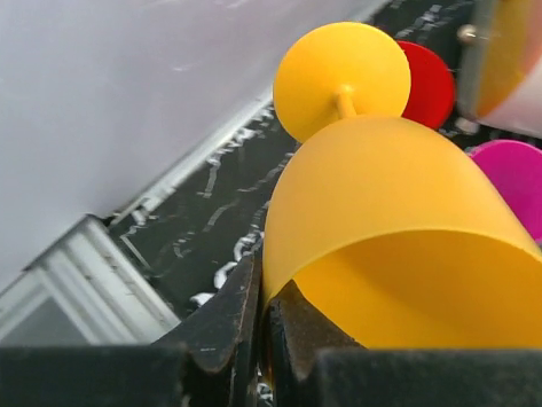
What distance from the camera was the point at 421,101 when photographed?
0.371 metres

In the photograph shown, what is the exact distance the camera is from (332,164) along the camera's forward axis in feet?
0.414

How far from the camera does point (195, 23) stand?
0.381m

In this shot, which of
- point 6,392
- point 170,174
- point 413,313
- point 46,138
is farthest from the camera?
point 170,174

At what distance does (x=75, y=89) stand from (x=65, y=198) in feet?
0.469

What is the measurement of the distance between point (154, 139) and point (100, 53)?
15.5 cm

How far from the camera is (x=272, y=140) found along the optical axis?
524 mm

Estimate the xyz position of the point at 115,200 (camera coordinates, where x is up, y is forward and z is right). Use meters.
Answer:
(0.004, 0.519, -0.180)

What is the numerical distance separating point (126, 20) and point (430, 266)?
27.5 cm

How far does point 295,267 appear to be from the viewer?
105mm

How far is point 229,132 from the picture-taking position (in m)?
0.530

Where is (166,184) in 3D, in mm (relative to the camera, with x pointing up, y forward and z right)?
(22, 522, -121)

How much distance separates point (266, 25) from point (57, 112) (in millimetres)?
230

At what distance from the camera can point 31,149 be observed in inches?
13.87

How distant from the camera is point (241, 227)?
0.502 m

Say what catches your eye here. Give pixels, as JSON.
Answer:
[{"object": "red glass", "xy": [430, 85]}, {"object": "orange wine glass", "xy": [393, 222]}, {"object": "magenta glass", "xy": [531, 182]}]

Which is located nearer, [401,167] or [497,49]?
[401,167]

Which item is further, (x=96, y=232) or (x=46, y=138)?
(x=96, y=232)
